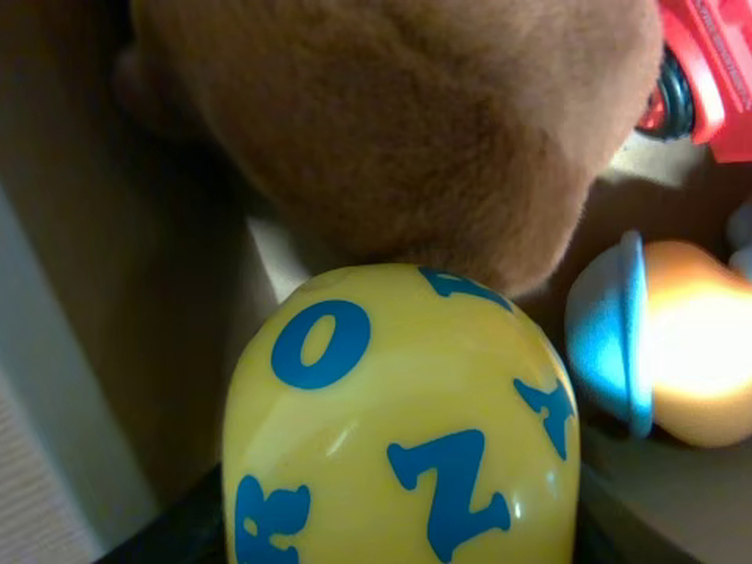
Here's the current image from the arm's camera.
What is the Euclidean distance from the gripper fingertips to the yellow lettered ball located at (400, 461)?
0.036 m

